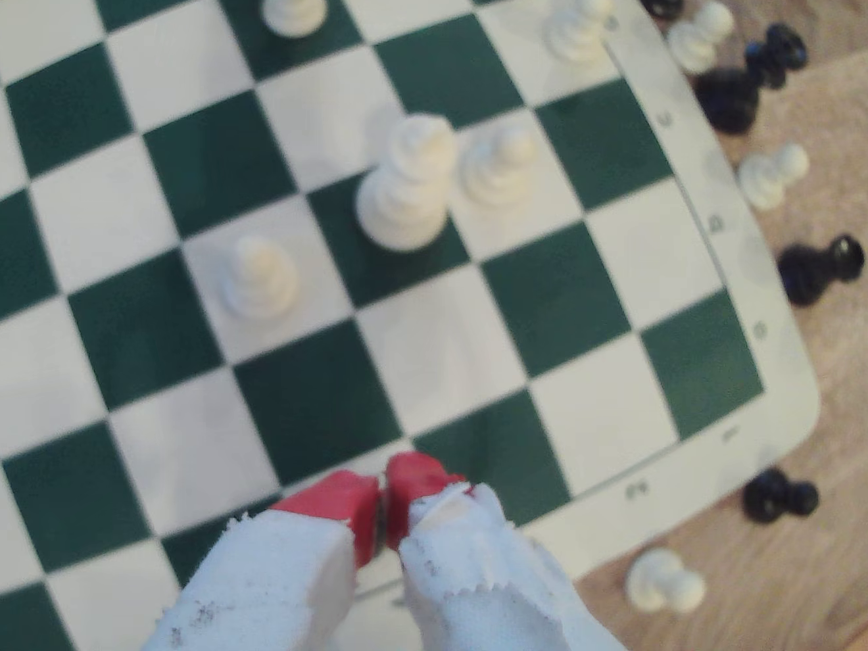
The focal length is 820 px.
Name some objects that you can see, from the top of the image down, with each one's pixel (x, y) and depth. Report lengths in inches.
- white chess piece: [693, 43]; 8.6 in
- black chess piece: [728, 97]; 8.5 in
- white chess piece: [498, 171]; 8.6 in
- white chess piece: [764, 179]; 8.3 in
- white chess piece: [402, 205]; 8.0 in
- black chess piece: [806, 272]; 8.0 in
- white chess piece: [260, 281]; 7.4 in
- black chess piece: [771, 494]; 8.0 in
- white chess piece: [658, 579]; 7.9 in

